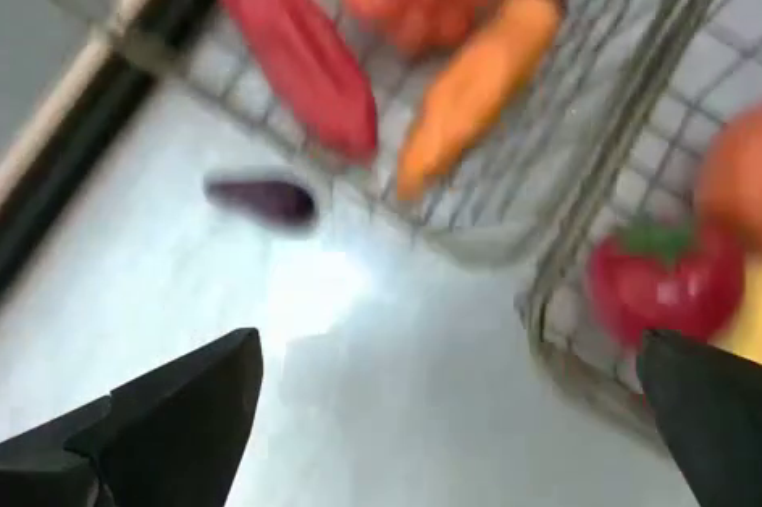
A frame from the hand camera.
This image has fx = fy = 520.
> Which answer, left or right, is the true side of the gripper where the long red pepper seen at <317, 78> sits in the camera view?
Left.
> Should a gripper that must stay clear of the red tomato seen at <664, 267> avoid moving right from the carrot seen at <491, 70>, as seen by the camera?
Yes.
> As the camera sees it, on which side, right or left, is the red tomato seen at <664, 267> free to be touched without a sideways swipe also catching the long red pepper seen at <317, 78>?
Right.
> In a copy of this image mirrored top-to-bottom, is the dark purple eggplant to the right or left of the carrot?
Left.
> If the picture were mirrored top-to-bottom, would the carrot then sit nearer the bottom edge than the red tomato seen at <664, 267>?
Yes.
> If the dark purple eggplant is the target, is a rightward correction in the camera view the wrong move?
Yes.
